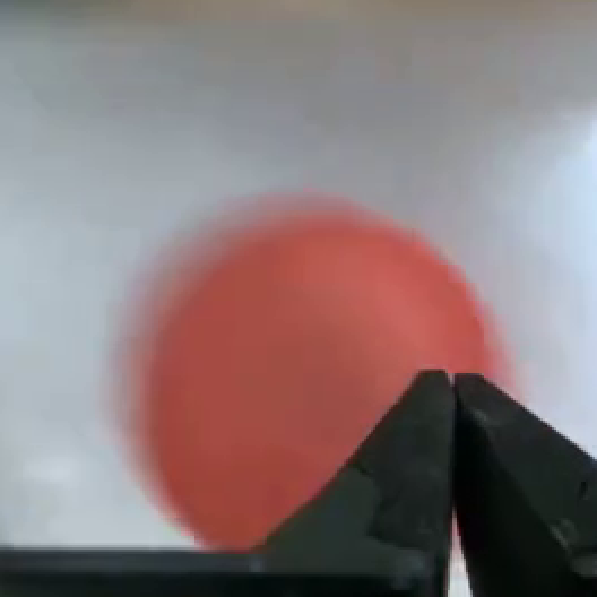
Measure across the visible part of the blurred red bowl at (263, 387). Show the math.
True size ≈ 18.8 cm
Edges: (137, 452), (434, 250)
Size in the image = √((434 − 137)² + (452 − 250)²) = 359 px
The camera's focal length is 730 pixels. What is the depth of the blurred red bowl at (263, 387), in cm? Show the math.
Distance = focal length × true size ÷ size in the image = 730 × 18.8 ÷ 359 = 38.2 cm
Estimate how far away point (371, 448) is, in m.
0.078
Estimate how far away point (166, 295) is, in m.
0.380
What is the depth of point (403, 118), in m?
0.355
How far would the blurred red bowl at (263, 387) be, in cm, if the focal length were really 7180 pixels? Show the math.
Distance = focal length × true size ÷ size in the image = 7180 × 18.8 ÷ 359 = 376.0 cm
